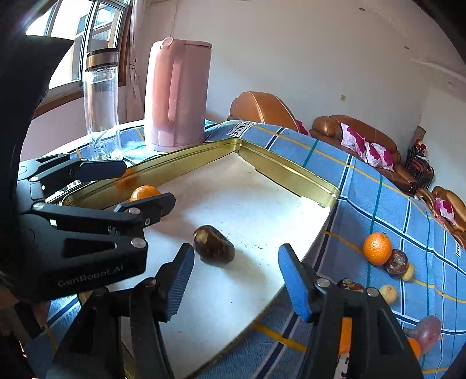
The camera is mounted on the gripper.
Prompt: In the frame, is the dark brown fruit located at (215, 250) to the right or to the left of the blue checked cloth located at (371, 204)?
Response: left

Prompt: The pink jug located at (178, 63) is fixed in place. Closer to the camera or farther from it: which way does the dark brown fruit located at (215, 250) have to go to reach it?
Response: farther

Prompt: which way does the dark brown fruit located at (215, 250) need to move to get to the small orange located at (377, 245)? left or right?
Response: right

